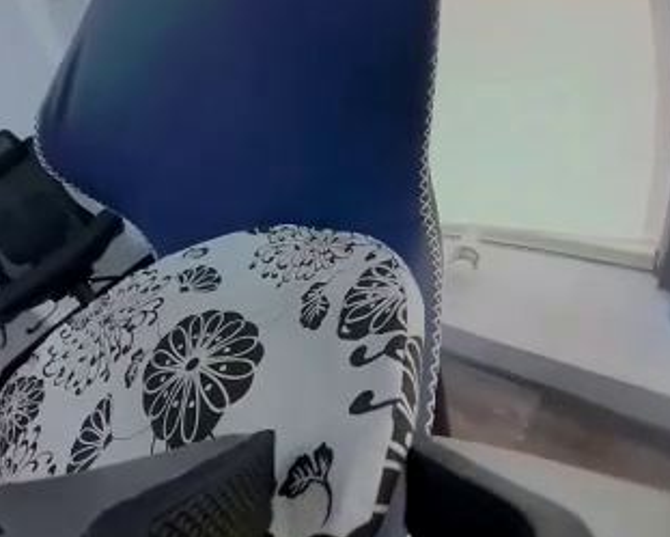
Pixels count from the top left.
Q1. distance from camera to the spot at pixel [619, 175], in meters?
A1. Approx. 0.544 meters

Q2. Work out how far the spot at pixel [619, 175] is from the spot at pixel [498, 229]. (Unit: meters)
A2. Approx. 0.325 meters

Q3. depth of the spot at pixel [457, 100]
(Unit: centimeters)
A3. Approx. 69.1 centimeters

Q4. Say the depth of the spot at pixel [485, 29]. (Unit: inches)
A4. Approx. 21.4 inches

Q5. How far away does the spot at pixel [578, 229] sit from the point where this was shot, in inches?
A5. Approx. 26.8 inches

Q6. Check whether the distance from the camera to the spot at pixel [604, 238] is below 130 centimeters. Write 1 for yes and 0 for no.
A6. 1

